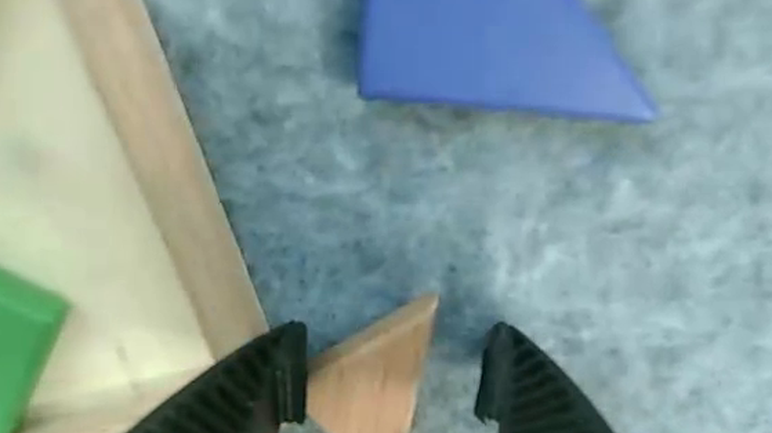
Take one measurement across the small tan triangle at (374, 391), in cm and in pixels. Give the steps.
Real size ≈ 2.0 cm
Endpoints: (310, 377), (416, 400)
Size in the image = √((416 − 310)² + (400 − 377)²) = 108 px
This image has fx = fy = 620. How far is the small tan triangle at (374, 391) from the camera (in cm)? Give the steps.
Distance = focal length × real size / size in the image = 620 × 2.0 / 108 = 11.5 cm
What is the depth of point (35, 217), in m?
0.116
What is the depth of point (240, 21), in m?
0.103
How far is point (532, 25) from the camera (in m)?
0.092
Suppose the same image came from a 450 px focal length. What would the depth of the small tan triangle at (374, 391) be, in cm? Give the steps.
Distance = focal length × real size / size in the image = 450 × 2.0 / 108 = 8.3 cm
